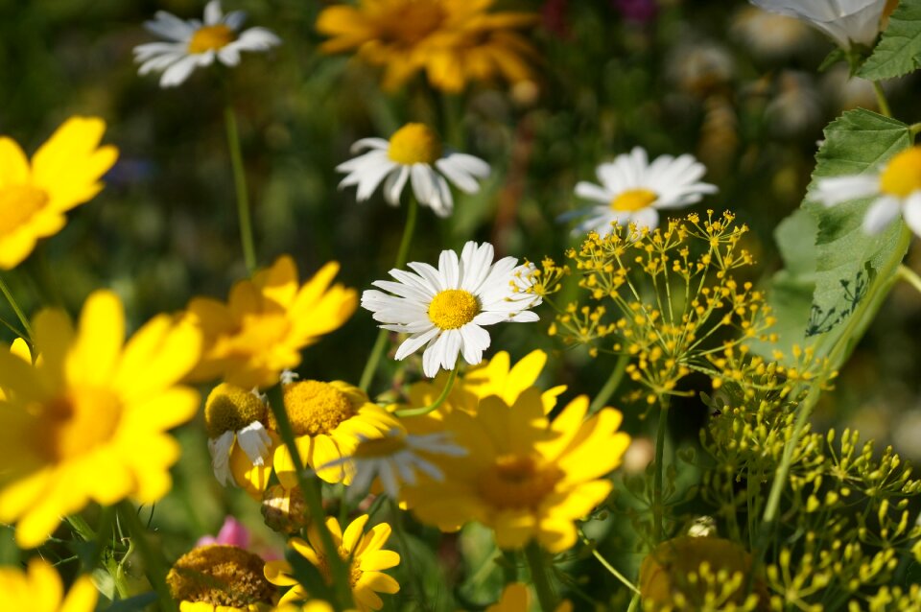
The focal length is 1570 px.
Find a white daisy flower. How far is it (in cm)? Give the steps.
Pixel: (452, 305)
Opposite edges: (377, 320), (536, 295)
Apparent size = √((536 − 377)² + (320 − 295)²) = 161 px
Actual size ≈ 3.5 cm
Depth = focal length × actual size / apparent size = 1570 × 3.5 / 161 = 34.1 cm
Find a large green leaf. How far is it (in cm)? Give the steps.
Pixel: (838, 247)
Opposite edges: (818, 352), (872, 112)
Apparent size = √((872 − 818)² + (352 − 112)²) = 246 px
Actual size ≈ 5.4 cm
Depth = focal length × actual size / apparent size = 1570 × 5.4 / 246 = 34.5 cm
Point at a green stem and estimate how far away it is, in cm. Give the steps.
Pixel: (398, 264)
Opposite edges: (364, 390), (413, 197)
Apparent size = √((413 − 364)² + (390 − 197)²) = 199 px
Actual size ≈ 5.2 cm
Depth = focal length × actual size / apparent size = 1570 × 5.2 / 199 = 41.0 cm
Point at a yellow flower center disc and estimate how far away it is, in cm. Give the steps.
Pixel: (517, 482)
Opposite edges: (479, 487), (561, 476)
Apparent size = √((561 − 479)² + (487 − 476)²) = 83 px
Actual size ≈ 1.6 cm
Depth = focal length × actual size / apparent size = 1570 × 1.6 / 83 = 30.3 cm
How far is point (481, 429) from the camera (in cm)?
30.2
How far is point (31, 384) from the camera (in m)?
0.276
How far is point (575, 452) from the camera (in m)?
0.294
